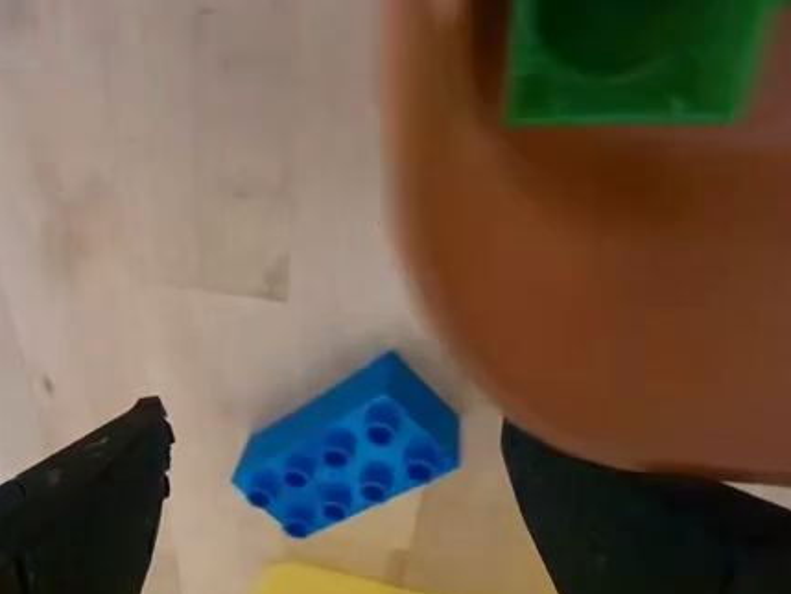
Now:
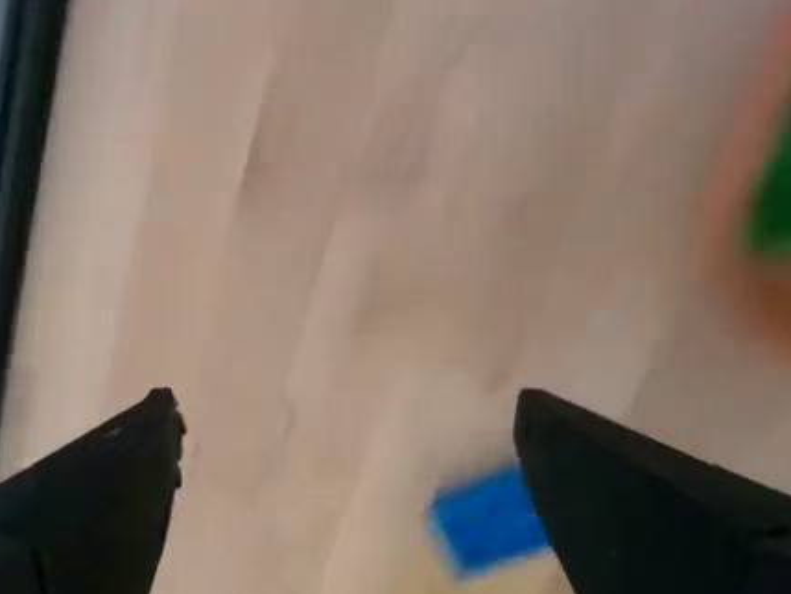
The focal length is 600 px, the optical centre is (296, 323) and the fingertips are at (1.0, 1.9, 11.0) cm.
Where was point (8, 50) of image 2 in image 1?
out of view
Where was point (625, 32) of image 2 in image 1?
out of view
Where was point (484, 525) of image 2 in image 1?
[312, 473]
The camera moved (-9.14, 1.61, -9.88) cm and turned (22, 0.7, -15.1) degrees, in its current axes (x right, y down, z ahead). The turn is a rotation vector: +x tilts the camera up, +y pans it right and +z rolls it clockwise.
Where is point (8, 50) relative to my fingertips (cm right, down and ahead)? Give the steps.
In image 1: out of view, so can't triangulate
Depth by eye: about 28.0 cm
Right of the camera: about -13.6 cm
Down from the camera: about -12.9 cm
Offset = (right, down, depth) - fingertips = (-13.6, -12.9, 28.0) - (1.0, 1.9, 11.0) = (-14.6, -14.8, 17.0) cm
Between the fingers? no
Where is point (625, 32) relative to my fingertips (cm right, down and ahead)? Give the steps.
In image 1: out of view, so can't triangulate
Depth by eye: about 21.5 cm
Right of the camera: about 12.0 cm
Down from the camera: about -10.6 cm
Offset = (right, down, depth) - fingertips = (12.0, -10.6, 21.5) - (1.0, 1.9, 11.0) = (11.0, -12.5, 10.5) cm
Between the fingers? no
